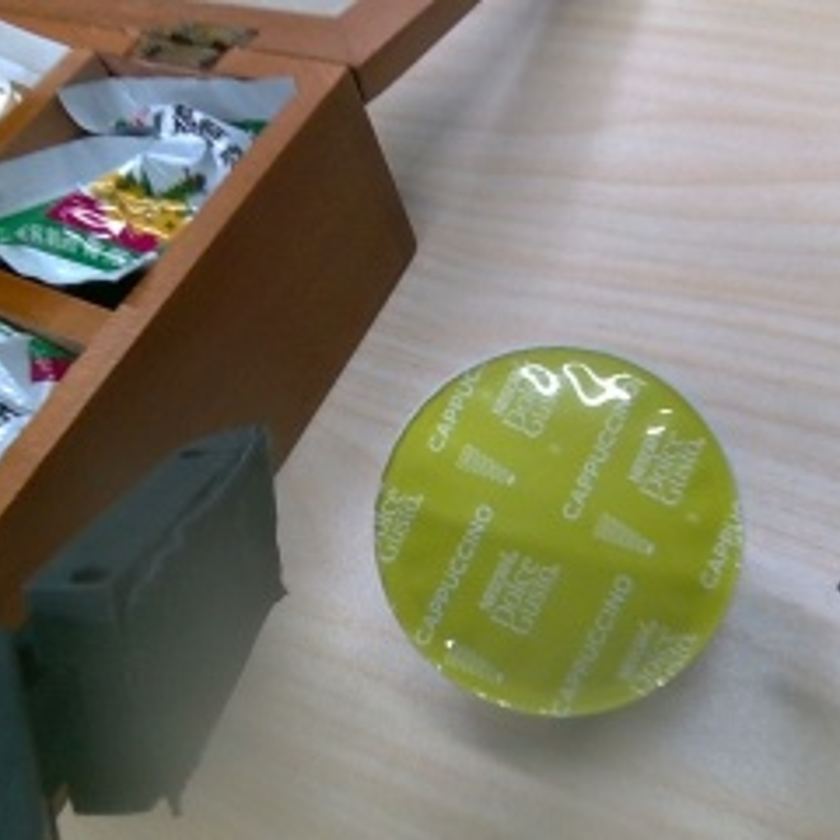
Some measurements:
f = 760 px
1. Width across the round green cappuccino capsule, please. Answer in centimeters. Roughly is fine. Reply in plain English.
I'd estimate 5 cm.
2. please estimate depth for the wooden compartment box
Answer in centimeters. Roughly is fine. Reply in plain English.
I'd estimate 14 cm.
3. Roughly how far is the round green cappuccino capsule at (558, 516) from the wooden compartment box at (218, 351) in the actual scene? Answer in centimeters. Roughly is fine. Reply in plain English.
~7 cm
